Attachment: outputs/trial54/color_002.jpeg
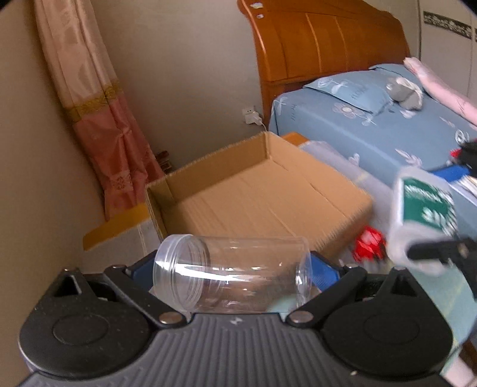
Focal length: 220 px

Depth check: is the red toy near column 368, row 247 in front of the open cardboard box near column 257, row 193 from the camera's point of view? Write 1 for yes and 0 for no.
1
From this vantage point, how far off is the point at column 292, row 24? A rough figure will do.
Around 88 cm.
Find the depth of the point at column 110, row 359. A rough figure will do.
Around 4 cm.
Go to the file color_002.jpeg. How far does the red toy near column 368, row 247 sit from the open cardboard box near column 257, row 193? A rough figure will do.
Around 20 cm.
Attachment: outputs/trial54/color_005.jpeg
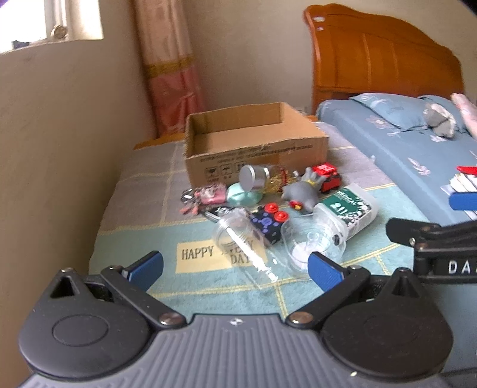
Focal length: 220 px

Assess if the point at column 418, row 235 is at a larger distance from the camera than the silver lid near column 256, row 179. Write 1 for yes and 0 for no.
0
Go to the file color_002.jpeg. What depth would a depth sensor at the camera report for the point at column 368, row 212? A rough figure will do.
Around 25 cm.
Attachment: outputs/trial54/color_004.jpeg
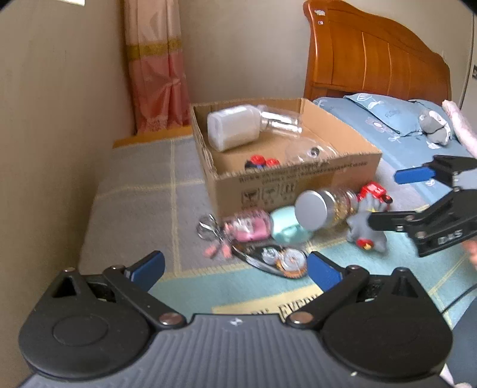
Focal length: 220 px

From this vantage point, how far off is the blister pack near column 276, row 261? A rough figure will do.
Looks like 23 cm.
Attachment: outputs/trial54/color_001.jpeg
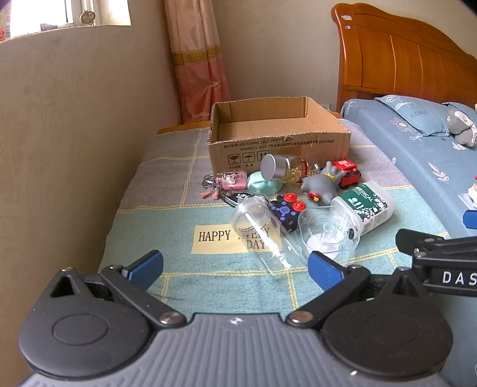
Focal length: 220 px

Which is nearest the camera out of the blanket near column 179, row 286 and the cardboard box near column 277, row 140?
The closer one is the blanket.
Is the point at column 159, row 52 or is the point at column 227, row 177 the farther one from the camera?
The point at column 159, row 52 is the farther one.
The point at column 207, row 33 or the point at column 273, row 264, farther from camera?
The point at column 207, row 33, by depth.
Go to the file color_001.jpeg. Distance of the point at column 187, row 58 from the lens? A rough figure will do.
The point at column 187, row 58 sits about 82 cm away.
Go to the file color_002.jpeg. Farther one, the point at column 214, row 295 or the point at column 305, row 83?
The point at column 305, row 83 sits farther back.
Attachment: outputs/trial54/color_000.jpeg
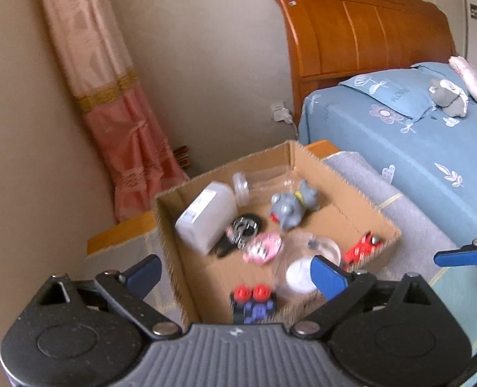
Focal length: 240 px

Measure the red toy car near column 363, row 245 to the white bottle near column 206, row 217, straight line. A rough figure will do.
approx 20 cm
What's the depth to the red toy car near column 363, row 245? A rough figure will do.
Depth: 24 cm.
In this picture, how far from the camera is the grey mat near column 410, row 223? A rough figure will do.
The depth is 32 cm.
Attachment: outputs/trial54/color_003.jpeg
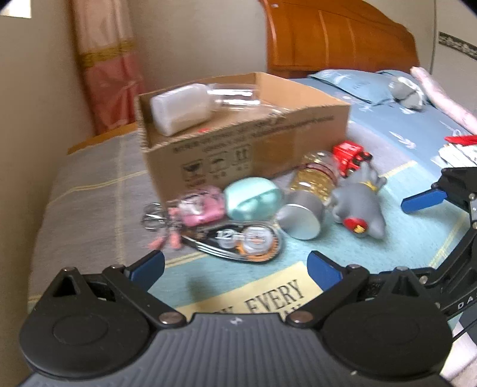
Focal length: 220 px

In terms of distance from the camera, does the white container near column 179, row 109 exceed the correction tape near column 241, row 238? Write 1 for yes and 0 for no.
1
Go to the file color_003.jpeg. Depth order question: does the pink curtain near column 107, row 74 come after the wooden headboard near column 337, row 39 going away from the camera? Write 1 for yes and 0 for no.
0
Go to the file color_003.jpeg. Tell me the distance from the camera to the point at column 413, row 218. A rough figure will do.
Looks like 20 cm.
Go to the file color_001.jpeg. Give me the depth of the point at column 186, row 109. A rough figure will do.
It's roughly 103 cm from the lens.
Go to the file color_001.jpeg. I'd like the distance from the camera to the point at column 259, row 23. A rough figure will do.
Depth: 97 cm.
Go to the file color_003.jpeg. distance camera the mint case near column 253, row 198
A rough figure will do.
About 21 cm from the camera.
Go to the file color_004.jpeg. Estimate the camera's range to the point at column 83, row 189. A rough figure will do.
Roughly 36 cm.
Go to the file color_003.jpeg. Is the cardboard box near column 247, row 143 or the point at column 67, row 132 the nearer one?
The cardboard box near column 247, row 143 is the nearer one.
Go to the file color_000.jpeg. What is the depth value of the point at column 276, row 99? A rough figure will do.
It's 122 cm away.
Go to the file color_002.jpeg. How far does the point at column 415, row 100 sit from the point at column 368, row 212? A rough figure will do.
Just about 101 cm.
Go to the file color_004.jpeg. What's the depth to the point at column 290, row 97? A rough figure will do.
About 125 cm.
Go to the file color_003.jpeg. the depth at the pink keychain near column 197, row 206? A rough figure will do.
Around 20 cm.
